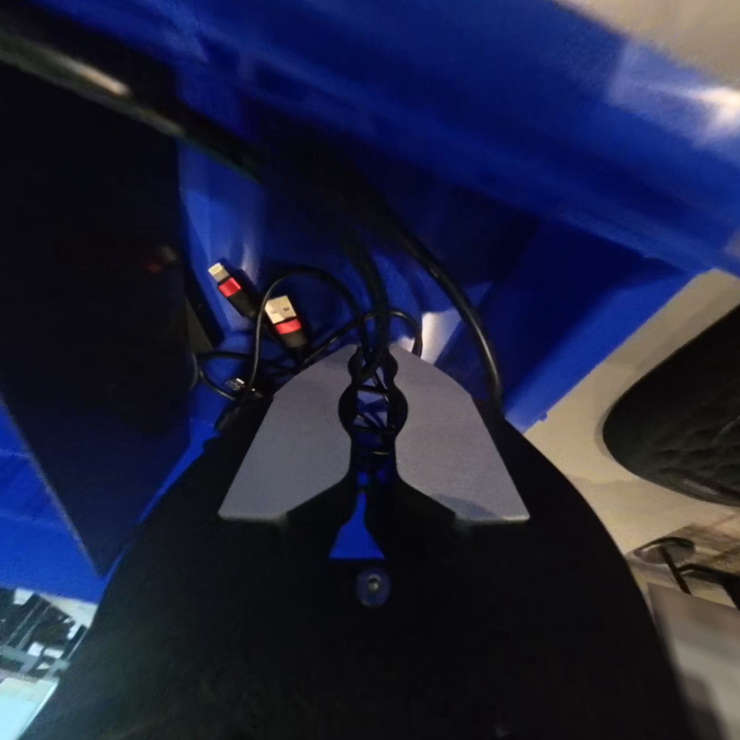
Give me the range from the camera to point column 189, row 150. Around 11.2 centimetres
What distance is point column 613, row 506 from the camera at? Around 22.3 centimetres
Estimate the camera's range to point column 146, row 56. Around 8.5 centimetres
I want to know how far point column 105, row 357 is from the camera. Around 10.2 centimetres
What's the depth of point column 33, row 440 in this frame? Around 8.5 centimetres
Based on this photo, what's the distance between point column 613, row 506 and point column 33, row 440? Around 31.0 centimetres
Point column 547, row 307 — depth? Around 10.1 centimetres
